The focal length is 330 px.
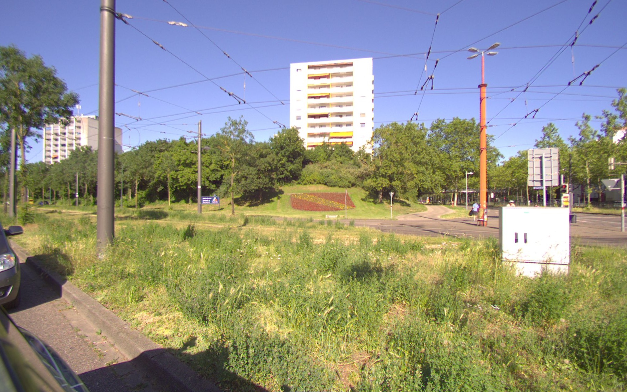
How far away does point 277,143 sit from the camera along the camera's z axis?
177 feet

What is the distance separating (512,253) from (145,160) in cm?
3928

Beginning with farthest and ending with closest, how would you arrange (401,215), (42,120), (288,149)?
(288,149)
(401,215)
(42,120)

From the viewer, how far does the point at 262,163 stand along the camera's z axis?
43455 millimetres

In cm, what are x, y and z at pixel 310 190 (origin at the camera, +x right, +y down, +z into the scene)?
(32, -66, 5254)

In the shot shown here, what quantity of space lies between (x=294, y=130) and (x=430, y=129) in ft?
117

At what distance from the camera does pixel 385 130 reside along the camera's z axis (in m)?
46.4

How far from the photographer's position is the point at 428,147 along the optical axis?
72854 mm

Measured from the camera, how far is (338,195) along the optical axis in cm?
5034

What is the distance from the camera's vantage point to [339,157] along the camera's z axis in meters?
60.1

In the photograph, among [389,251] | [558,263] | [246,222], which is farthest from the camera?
[246,222]

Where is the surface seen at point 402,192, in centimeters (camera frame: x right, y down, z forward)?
(1430, -38, 4940)

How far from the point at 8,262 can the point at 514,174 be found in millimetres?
77743

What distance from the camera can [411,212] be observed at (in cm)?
4668

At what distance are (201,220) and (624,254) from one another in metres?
20.6

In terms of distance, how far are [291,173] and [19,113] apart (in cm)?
3888

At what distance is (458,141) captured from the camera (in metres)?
70.1

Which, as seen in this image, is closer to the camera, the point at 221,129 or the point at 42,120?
the point at 42,120

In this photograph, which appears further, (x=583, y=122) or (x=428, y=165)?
(x=428, y=165)

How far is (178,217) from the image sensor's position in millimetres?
23594

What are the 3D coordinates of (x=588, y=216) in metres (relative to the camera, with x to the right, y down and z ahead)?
(30.85, 2.31, 35.87)

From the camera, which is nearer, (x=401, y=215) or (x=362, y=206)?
(x=401, y=215)

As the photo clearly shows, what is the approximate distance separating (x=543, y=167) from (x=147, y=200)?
215ft
